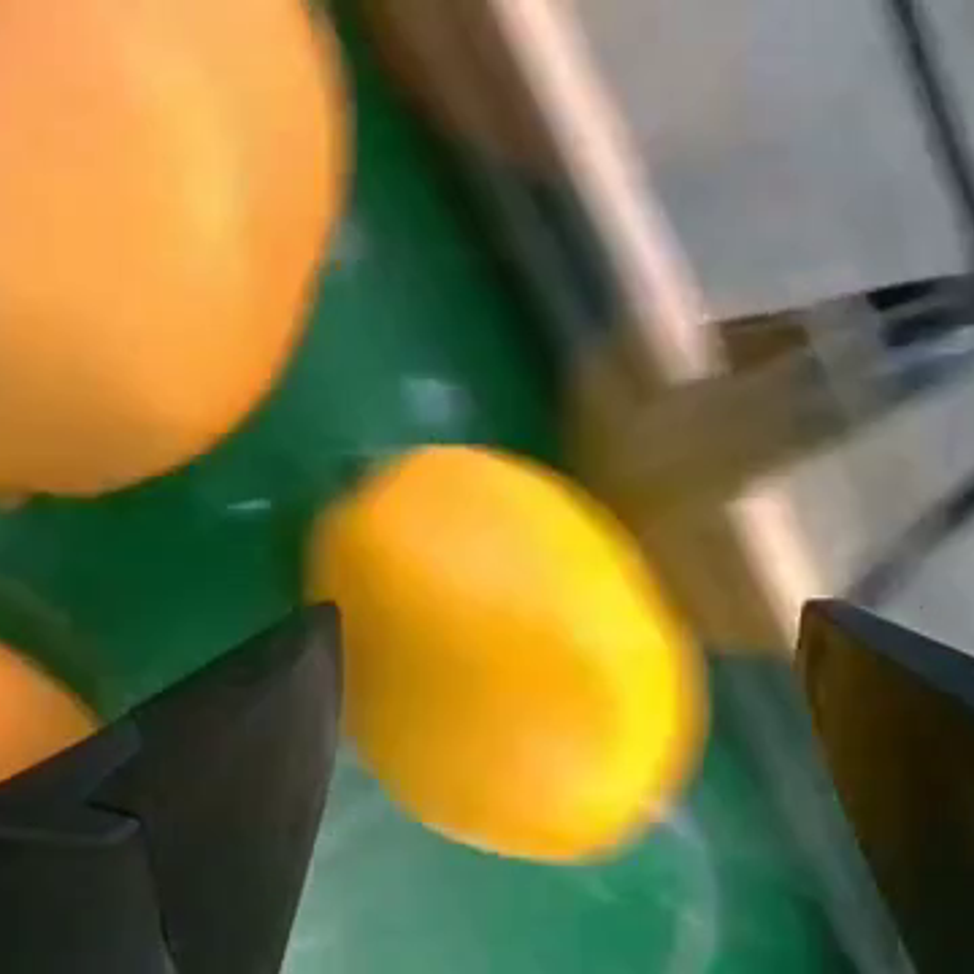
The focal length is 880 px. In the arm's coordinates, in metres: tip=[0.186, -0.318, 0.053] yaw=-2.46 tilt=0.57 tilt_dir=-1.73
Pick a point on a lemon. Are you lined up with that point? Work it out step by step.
Lemon: at (520, 658)
Spot straight below the gripper: (564, 632)
Offset right in the picture ≈ -0.005 m
Offset up in the picture ≈ -0.003 m
Picture right, in the arm's axes = (cos(yaw), sin(yaw)) = (cos(-2.46), sin(-2.46)) = (-0.777, -0.630)
Picture up, in the arm's axes = (-sin(yaw), cos(yaw)) = (0.630, -0.777)
Move = offset right × picture right + offset up × picture up = -0.005 × (-0.777, -0.630) + (-0.003) × (0.630, -0.777) = (0.002, 0.005) m
New position = tip + move = (0.186, -0.318) + (0.002, 0.005) = (0.188, -0.313) m
Length of the move = √(0.002² + 0.005²) = 0.005 m
Lined up (within 0.02 m)? 0.005 < 0.02, so yes
